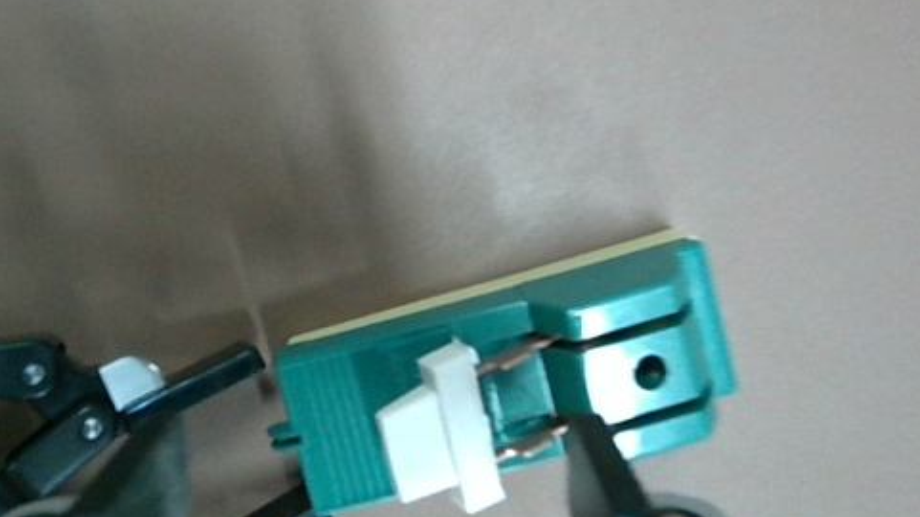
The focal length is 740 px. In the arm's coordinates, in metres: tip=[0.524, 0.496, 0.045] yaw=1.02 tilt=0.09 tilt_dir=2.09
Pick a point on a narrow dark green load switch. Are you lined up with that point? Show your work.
Narrow dark green load switch: at (444, 393)
Where the gripper would land: (377, 435)
Error right in the picture: about 0.015 m
Error up in the picture: about 0.009 m
Picture right, in the arm's axes = (cos(yaw), sin(yaw)) = (cos(1.02), sin(1.02)) = (0.523, 0.852)
Picture up, in the arm's axes = (-sin(yaw), cos(yaw)) = (-0.852, 0.523)
Move = error right * picture right + error up * picture up = 0.015 * (0.523, 0.852) + 0.009 * (-0.852, 0.523) = (0.000, 0.017) m
New position = tip + move = (0.524, 0.496) + (0.000, 0.017) = (0.524, 0.513) m
Distance to move = sqrt(0.000^2 + 0.017^2) = 0.017 m
Lined up (within 0.02 m)? 0.017 < 0.02, so yes
